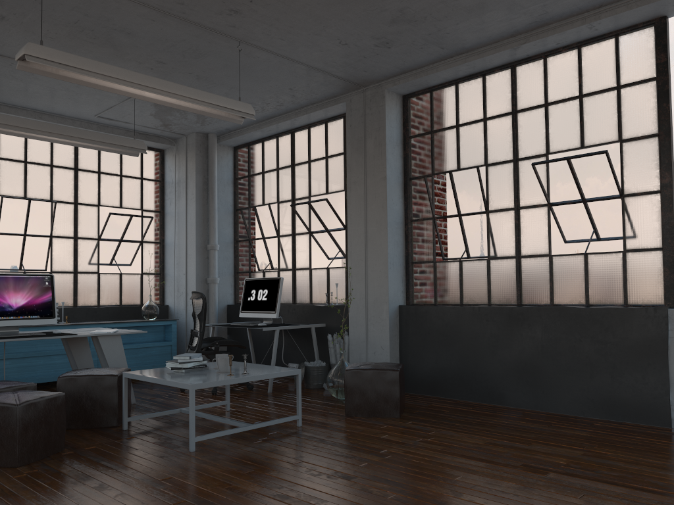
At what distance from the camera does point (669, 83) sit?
4.52 metres

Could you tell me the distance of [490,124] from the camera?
5606 mm

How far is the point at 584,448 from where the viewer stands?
3.83 metres

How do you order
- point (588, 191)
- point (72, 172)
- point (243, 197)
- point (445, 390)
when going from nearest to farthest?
point (588, 191) < point (445, 390) < point (72, 172) < point (243, 197)

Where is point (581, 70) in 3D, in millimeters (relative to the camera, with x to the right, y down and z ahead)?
(2103, -1711, 5018)

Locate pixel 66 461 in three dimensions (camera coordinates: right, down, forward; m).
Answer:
(-1.71, 1.22, 3.68)

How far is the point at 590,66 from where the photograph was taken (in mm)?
4964

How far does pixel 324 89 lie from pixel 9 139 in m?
3.92

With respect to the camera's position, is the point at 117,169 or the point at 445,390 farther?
the point at 117,169

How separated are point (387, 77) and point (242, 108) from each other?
70.3 inches

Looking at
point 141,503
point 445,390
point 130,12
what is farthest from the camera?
point 445,390

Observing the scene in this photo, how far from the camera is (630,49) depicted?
474 cm

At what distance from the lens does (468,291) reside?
5.74m

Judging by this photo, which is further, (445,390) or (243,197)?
(243,197)

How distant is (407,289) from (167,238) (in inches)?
155

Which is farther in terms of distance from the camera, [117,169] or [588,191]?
[117,169]

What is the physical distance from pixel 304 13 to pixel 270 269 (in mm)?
4055

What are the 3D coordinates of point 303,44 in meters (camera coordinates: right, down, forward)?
(-0.30, -2.00, 5.20)

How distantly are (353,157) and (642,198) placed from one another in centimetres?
292

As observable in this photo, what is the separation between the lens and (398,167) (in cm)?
622

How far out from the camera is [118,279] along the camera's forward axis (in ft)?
26.2

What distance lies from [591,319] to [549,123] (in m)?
1.78

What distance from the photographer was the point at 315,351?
21.9ft
